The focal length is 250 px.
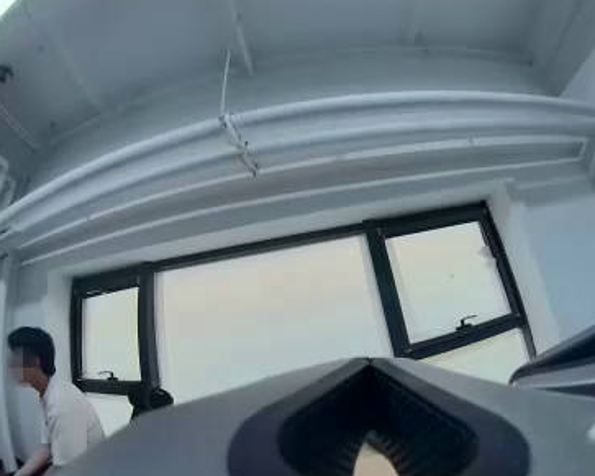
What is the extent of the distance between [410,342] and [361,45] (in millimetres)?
2317

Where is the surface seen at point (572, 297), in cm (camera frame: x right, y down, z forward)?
(156.9, 37.2, 85.0)

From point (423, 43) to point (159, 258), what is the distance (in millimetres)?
2761

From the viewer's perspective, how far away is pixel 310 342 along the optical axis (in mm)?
1484

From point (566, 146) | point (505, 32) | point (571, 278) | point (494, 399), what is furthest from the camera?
point (505, 32)

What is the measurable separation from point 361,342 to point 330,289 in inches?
15.20

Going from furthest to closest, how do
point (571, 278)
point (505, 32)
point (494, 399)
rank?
point (505, 32) → point (571, 278) → point (494, 399)

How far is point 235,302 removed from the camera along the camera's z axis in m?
1.68

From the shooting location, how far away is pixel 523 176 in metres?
1.21

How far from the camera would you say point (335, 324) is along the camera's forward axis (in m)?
1.49

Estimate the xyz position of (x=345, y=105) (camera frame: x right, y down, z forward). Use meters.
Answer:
(0.182, -0.573, 0.982)

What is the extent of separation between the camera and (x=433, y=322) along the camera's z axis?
1.34 meters

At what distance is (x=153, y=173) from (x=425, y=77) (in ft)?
6.39

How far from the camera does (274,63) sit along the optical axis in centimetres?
183.7

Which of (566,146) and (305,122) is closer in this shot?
(305,122)

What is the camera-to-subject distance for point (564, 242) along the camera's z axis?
3.209 ft

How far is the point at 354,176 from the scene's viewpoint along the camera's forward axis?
1443 millimetres

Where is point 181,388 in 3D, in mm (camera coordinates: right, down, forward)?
(-842, 1001, 1558)

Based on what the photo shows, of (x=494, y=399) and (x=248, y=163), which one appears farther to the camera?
(x=248, y=163)

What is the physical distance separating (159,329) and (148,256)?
51.3 cm

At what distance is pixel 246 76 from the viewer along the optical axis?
1.83 m

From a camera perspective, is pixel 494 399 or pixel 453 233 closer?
pixel 494 399

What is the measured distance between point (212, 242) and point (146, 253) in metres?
0.50
